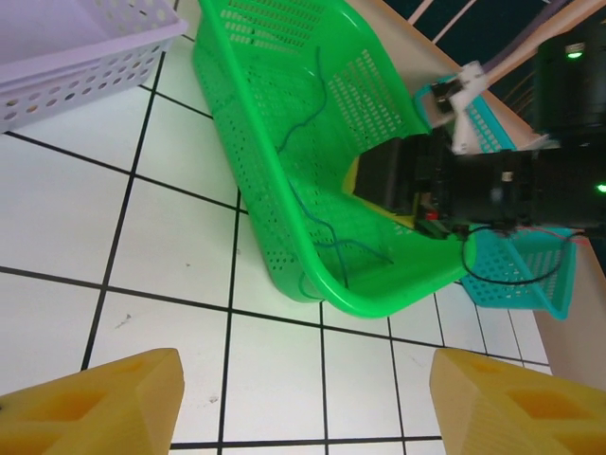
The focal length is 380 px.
depth check: the point at (588, 68) beyond the point at (307, 382)? Answer: No
So how far away from us is the point at (151, 19) in this picture? No need to be exact. Reply in plain English. Answer: The range from the camera to the point at (151, 19) is 13 inches.
Pick the farther one: the point at (144, 60) or the point at (290, 80). Reply in plain English. Answer: Measured from the camera, the farther of the point at (144, 60) and the point at (290, 80) is the point at (290, 80).
